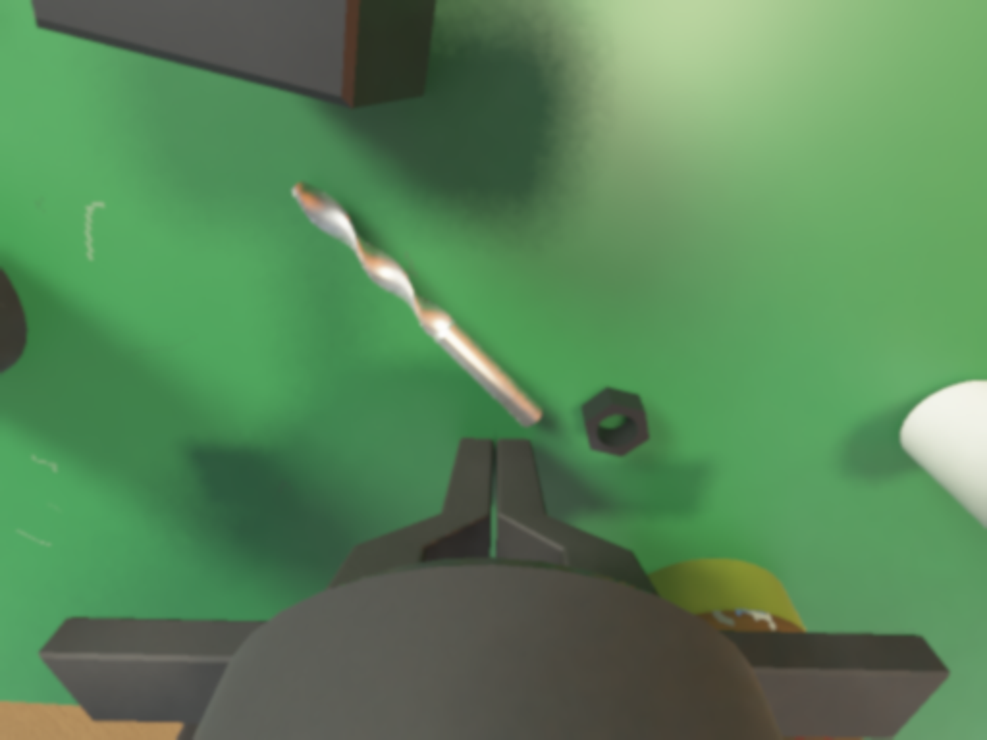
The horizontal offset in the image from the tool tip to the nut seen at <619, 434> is 1 inch right.
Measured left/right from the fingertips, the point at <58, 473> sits 5 inches left.
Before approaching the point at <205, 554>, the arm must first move 3 inches left and 2 inches down.
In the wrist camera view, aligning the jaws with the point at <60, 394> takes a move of 4 inches left and 1 inch up.
